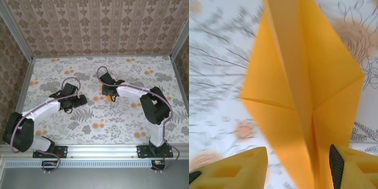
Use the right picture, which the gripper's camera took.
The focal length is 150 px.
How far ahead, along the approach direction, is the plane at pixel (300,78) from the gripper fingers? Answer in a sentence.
The gripper's remaining advance to be level with the plane at pixel (300,78) is 4 cm.
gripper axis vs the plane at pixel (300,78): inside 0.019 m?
No
